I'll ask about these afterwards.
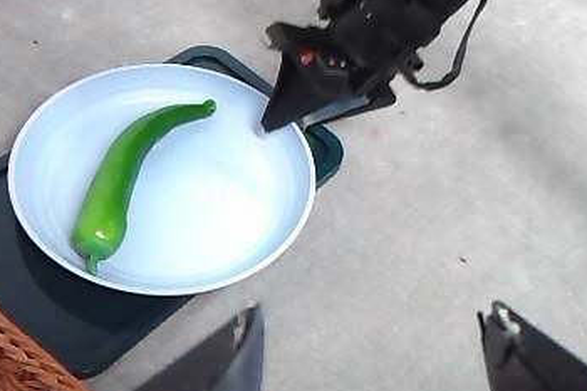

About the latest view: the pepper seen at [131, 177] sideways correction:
Left 6.7 inches
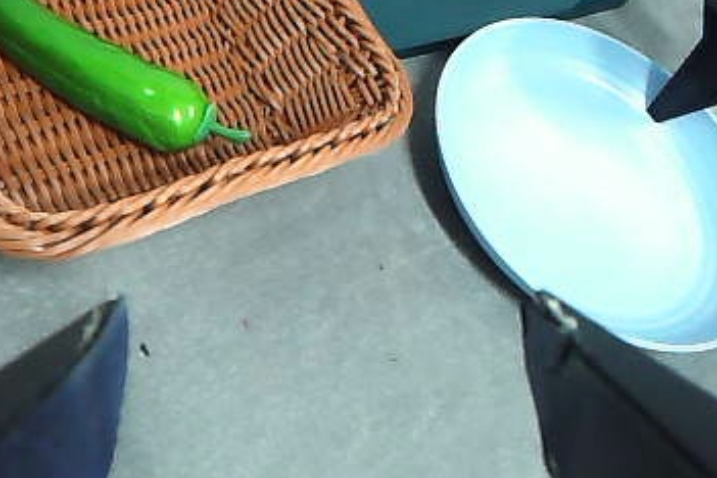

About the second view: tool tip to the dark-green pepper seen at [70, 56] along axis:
9.7 inches
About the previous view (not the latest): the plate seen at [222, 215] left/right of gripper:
Left
